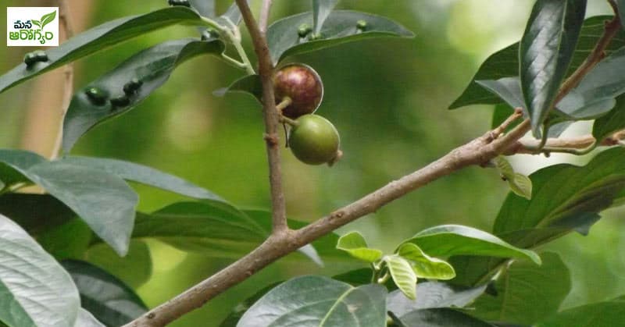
1. I'd like to know the width of the ripening fruit located at (298, 89). Measure in centimeters. Use a full sentence.
The real width of the ripening fruit located at (298, 89) is roughly 1.9 cm.
2. How far into the scene is the ripening fruit located at (298, 89), counting from the camera in centimeters? Use a full sentence.
The ripening fruit located at (298, 89) is at a depth of 48.5 cm.
